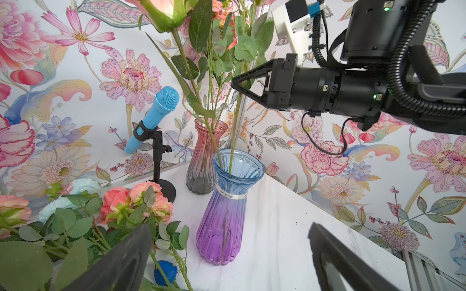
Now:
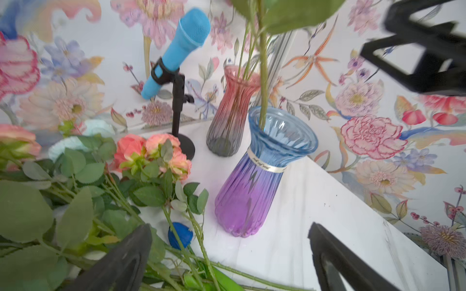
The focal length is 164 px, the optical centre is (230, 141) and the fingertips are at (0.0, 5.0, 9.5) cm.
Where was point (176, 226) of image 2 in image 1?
[161, 264]
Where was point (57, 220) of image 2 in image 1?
[53, 273]
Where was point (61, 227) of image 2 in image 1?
[59, 277]
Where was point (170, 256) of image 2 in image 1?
out of view
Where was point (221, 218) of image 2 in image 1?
[202, 250]
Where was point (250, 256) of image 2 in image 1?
[231, 282]
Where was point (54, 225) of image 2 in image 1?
[52, 277]
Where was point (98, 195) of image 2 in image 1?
[88, 246]
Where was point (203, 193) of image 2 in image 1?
[184, 229]
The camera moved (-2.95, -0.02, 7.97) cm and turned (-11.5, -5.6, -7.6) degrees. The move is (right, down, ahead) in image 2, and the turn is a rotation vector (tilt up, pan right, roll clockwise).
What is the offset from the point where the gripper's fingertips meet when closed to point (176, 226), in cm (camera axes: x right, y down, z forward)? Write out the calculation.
Same point in image 1: (161, 264)
Lens distortion: small, but non-square pixels can throw off triangulation
Depth by eye ≈ 26.9 cm
Right of the camera ≈ -8.9 cm
Down from the camera ≈ 13.1 cm
From the fingertips = (right, down, depth) − fingertips = (-8.9, 13.1, 26.9) − (0.0, 5.0, 9.5) = (-8.9, 8.1, 17.4) cm
Between the fingers? no
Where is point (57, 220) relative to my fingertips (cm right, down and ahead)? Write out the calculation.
Same point in image 1: (53, 273)
Lens distortion: small
Corrected for the turn = (53, 273) rotated by (11.5, 5.6, 7.6) degrees = (90, 199)
Disparity in x = 90 − 57 = 33 px
Pixels from centre = 90 − 230 = -140 px
Depth = (focal length × move right − pixels from centre × move ahead) ÷ disparity = (164 × (-2.95) − (-140) × 7.97) ÷ 33 = (-483.8 − (-1115.8)) ÷ 33 = 632 ÷ 33 = 19.2 cm
Right of the camera ≈ -20.5 cm
Down from the camera ≈ 8.7 cm
From the fingertips = (right, down, depth) − fingertips = (-20.5, 8.7, 19.2) − (0.0, 5.0, 9.5) = (-20.5, 3.7, 9.7) cm
Between the fingers? no
